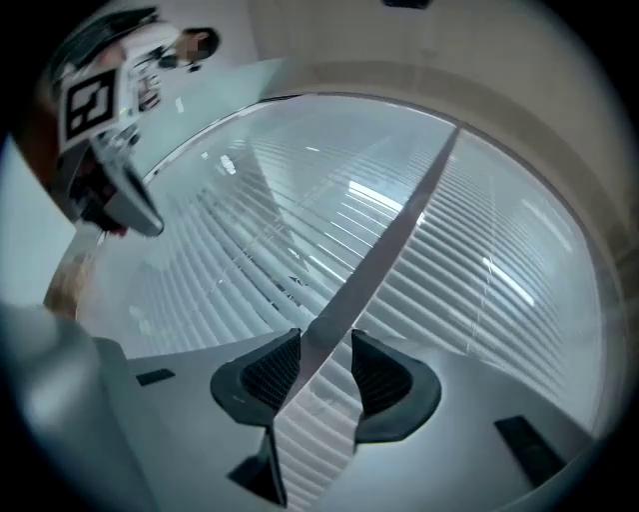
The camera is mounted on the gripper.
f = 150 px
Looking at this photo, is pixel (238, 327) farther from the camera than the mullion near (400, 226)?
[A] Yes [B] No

B

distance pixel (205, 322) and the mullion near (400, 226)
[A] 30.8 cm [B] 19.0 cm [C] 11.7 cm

A

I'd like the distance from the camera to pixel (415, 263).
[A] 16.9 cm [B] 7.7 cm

A

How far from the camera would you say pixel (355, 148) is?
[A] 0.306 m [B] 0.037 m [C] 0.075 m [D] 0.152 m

A

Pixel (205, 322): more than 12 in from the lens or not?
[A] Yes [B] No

B

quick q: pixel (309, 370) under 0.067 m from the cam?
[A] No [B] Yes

A

